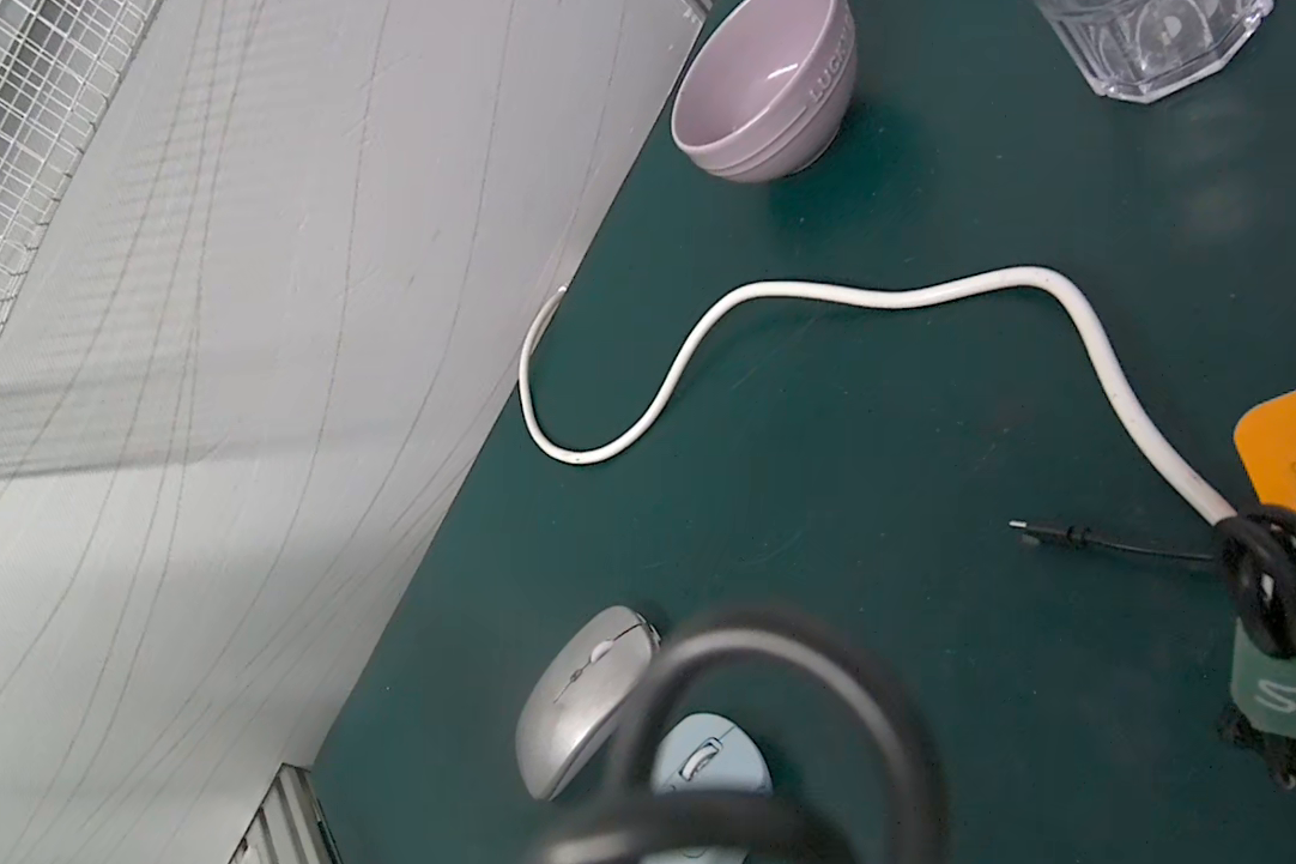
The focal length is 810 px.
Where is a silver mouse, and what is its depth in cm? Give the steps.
Position in the image: (589, 678)
Edge pixels: (527, 788), (629, 610)
Apparent span = sqrt((629 - 527)**2 + (788 - 610)**2) = 205 px
Actual span ~ 10.7 cm
Distance from the camera = focal length * actual span / apparent span = 810 * 10.7 / 205 = 42.3 cm
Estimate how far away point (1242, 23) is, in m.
0.323
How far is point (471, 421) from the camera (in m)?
0.699
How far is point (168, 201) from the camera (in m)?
0.550
